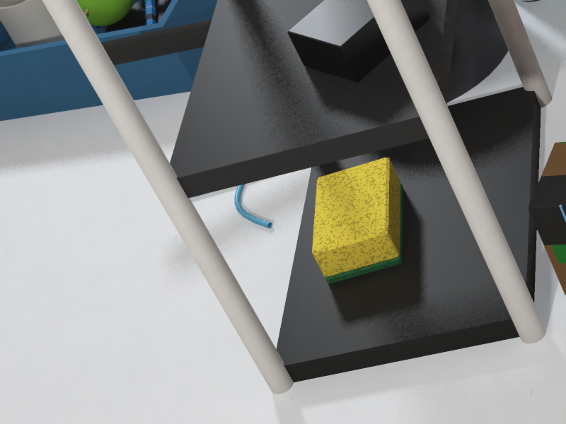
Prompt: closest to cam between the sponge seen at 359,220 and the spot at pixel 29,74?
Response: sponge seen at 359,220

Prompt: How far away from the viewer does the box seen at 347,37 sit (meters)?
Response: 1.1

Prompt: Depth-wise, which is further back, the spot at pixel 463,277 or the spot at pixel 294,174?
Response: spot at pixel 294,174

